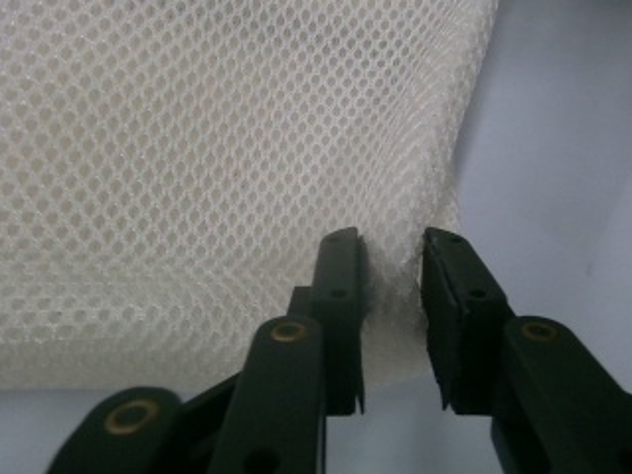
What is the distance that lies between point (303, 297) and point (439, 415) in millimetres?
80

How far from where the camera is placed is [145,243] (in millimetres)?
130

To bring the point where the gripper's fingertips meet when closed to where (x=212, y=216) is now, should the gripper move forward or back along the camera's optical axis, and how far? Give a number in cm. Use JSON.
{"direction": "forward", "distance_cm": 2.8}

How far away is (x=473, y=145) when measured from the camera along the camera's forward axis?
173 mm

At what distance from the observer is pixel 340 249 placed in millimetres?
100

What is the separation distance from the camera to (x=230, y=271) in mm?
134

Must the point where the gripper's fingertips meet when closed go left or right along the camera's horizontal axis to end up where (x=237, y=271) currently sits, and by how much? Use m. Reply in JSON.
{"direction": "left", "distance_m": 0.042}

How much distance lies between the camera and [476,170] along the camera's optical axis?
0.557 feet

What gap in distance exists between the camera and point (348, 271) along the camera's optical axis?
0.089 meters

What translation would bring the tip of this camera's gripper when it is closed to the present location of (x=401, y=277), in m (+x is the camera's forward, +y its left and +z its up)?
(-0.007, -0.003, -0.003)

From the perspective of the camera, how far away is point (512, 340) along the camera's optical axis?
6.6cm

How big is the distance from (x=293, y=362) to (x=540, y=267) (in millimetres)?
130

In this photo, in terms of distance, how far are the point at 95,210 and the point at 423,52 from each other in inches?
4.93

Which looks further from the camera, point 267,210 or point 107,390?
point 267,210

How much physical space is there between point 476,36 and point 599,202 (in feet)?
0.282

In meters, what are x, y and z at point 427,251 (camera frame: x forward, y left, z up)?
(0.099, -0.026, -0.003)

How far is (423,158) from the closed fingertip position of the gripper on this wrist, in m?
0.033

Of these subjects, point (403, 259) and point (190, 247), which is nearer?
point (403, 259)

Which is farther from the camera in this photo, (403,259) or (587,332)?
(587,332)

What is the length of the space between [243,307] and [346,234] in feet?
0.112

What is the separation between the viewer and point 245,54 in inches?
6.02

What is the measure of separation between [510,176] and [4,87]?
172 millimetres

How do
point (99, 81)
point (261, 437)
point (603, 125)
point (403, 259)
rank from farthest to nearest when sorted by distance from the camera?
1. point (603, 125)
2. point (99, 81)
3. point (403, 259)
4. point (261, 437)

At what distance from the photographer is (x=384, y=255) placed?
0.359 ft

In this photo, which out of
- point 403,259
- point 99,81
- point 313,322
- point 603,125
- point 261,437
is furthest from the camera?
point 603,125

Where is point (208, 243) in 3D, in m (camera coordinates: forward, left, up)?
(0.138, 0.033, -0.002)

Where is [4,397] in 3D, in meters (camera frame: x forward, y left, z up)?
(0.133, 0.091, -0.047)
